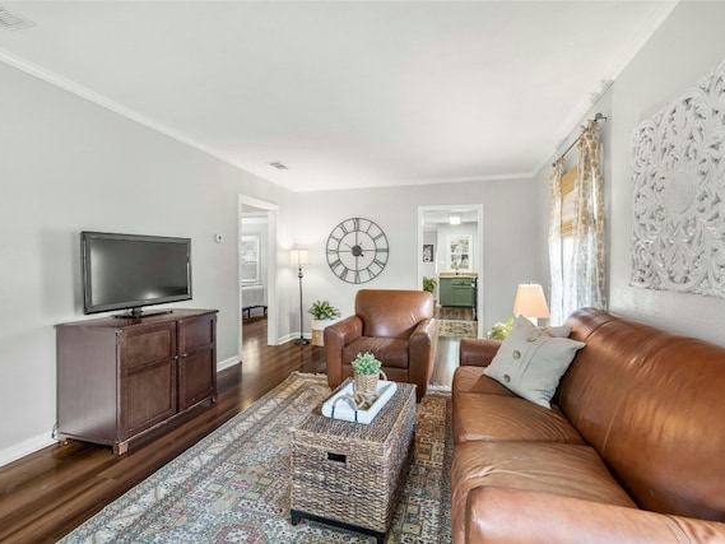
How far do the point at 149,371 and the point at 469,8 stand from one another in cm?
294

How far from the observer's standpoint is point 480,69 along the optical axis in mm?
2220

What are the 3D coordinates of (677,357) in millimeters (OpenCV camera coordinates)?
(1142, 309, 1227)

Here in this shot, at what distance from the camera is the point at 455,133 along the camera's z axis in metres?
3.29

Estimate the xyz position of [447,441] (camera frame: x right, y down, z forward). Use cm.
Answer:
(58, 115, 234)

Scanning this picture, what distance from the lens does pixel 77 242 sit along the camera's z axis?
251 cm

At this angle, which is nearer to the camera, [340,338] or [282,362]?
[340,338]

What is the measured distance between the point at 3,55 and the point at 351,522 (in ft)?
10.6

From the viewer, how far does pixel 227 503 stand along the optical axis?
1.77m

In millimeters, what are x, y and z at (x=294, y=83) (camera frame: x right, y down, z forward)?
(-469, -1316, 2414)

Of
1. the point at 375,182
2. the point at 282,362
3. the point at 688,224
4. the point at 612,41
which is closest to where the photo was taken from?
the point at 688,224

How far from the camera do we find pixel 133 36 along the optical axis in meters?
1.94

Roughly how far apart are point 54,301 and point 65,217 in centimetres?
58

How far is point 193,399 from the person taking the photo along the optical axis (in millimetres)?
2819

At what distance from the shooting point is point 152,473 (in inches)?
80.0

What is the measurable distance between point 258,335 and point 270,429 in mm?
3501

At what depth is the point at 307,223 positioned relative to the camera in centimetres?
571

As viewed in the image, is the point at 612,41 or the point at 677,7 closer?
the point at 677,7

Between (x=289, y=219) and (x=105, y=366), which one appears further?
(x=289, y=219)

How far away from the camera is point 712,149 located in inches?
51.8

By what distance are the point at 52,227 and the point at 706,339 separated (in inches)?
145

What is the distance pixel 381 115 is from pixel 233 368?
314 cm

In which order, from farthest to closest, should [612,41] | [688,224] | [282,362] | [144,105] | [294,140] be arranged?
1. [282,362]
2. [294,140]
3. [144,105]
4. [612,41]
5. [688,224]
